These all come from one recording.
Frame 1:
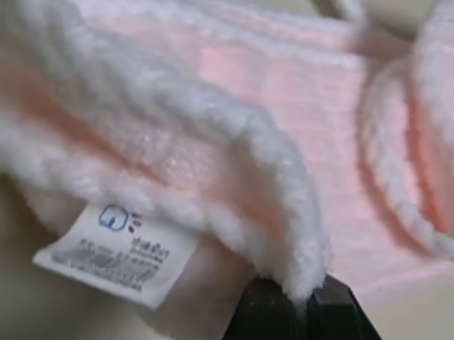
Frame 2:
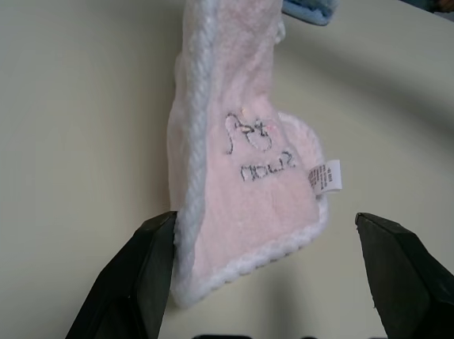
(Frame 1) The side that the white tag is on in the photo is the left.
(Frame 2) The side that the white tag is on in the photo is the right.
